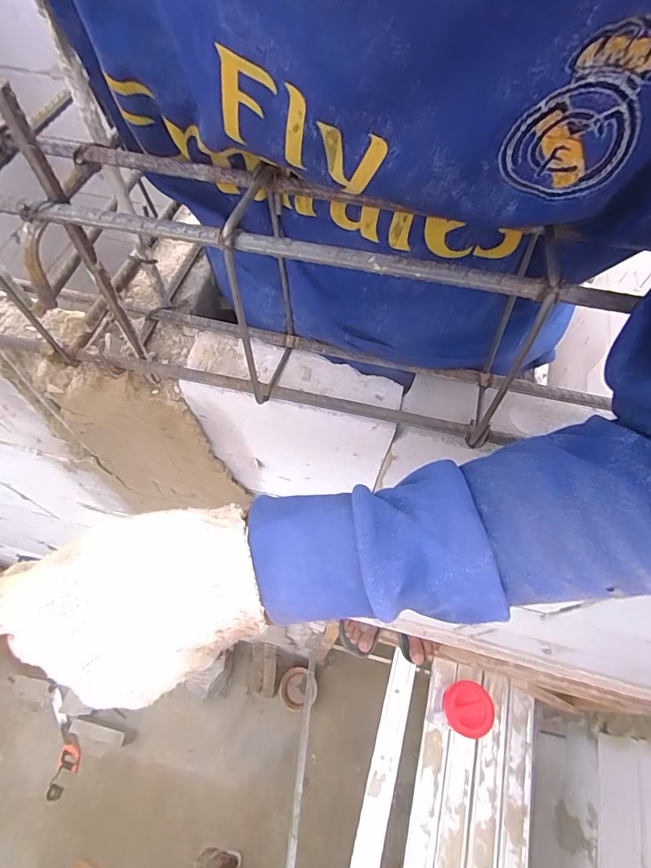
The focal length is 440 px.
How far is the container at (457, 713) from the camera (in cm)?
133.5
